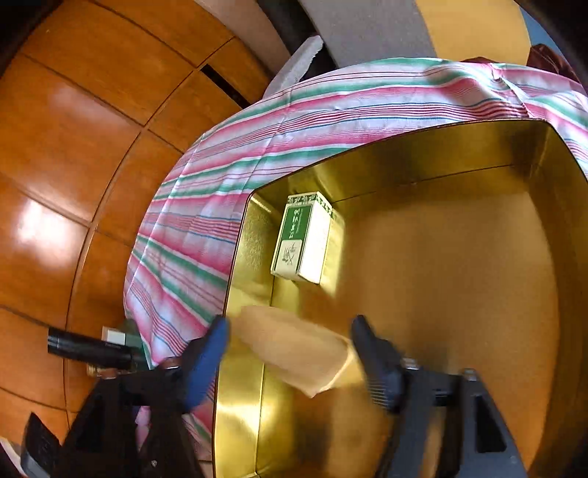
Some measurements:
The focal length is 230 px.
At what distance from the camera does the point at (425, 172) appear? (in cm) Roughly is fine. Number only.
15
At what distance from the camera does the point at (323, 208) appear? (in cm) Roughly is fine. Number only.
19
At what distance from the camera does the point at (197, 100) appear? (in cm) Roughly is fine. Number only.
72
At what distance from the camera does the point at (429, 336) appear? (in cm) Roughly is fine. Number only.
12
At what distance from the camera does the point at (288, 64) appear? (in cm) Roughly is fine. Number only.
49
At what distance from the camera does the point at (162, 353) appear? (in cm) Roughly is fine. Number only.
29
